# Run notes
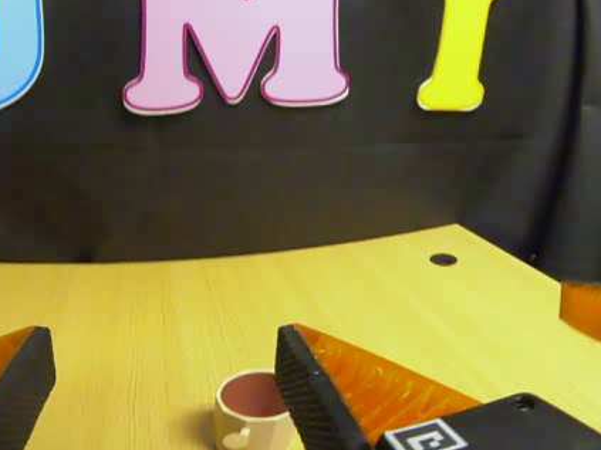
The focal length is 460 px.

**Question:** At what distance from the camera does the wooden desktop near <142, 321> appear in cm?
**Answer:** 61.1

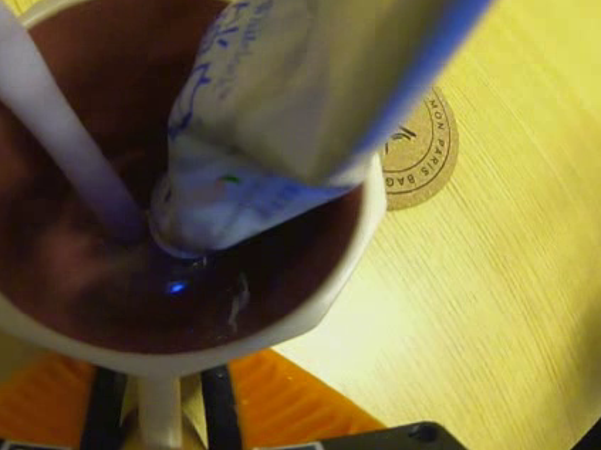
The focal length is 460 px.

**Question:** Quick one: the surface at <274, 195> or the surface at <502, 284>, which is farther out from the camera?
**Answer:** surface at <502, 284>

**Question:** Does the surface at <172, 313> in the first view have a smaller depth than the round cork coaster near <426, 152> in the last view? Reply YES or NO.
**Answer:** NO

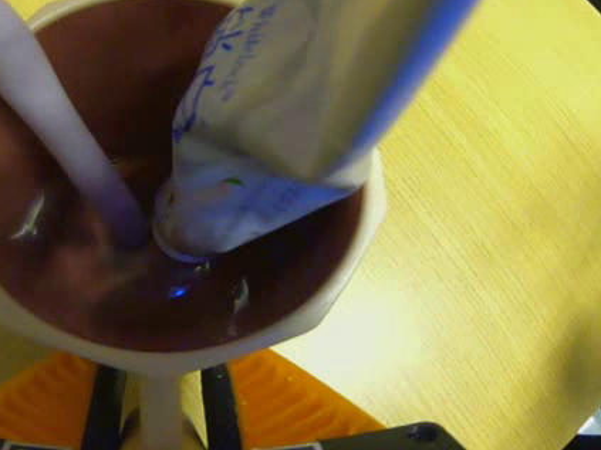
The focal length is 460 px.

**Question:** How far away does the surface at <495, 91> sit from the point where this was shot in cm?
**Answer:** 27.7

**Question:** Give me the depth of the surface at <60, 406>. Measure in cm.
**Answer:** 8.9

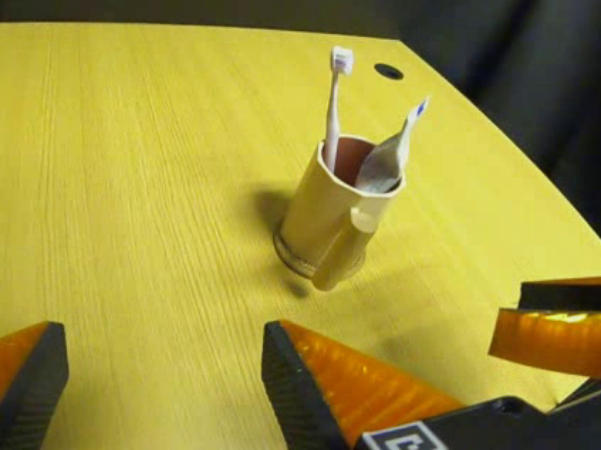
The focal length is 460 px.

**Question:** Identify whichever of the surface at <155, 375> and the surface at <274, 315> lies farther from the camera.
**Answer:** surface at <274, 315>

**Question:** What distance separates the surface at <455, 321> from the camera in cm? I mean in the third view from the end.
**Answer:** 21.1

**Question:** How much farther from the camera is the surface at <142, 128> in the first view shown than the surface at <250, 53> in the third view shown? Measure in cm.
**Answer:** 54.7

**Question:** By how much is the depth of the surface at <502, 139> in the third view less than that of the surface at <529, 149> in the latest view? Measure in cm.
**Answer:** 76.5

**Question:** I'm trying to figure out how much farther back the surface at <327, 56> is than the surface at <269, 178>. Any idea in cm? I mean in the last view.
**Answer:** 22.3

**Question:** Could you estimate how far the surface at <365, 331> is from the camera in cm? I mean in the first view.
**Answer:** 64.2

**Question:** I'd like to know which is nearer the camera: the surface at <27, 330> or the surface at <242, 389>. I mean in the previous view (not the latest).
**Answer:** surface at <27, 330>

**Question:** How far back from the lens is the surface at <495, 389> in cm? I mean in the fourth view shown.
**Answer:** 39.2

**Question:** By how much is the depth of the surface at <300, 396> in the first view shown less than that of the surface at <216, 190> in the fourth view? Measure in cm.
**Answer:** 30.7

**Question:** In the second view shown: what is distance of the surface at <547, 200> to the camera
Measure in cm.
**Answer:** 25.2

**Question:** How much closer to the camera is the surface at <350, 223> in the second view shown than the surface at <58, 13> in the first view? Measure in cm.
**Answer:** 39.8

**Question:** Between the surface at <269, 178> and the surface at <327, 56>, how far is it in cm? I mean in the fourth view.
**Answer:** 34.7

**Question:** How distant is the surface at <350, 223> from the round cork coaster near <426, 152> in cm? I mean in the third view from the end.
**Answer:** 15.3

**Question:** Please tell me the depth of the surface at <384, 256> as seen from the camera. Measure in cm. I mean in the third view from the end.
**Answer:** 20.2

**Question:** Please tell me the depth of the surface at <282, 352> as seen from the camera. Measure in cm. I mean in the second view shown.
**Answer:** 17.9

